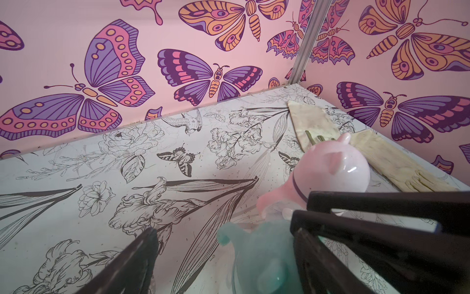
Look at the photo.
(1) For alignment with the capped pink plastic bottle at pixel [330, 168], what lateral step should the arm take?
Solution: Right: 9.9 cm.
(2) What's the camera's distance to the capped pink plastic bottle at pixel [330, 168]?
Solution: Roughly 15.8 cm.
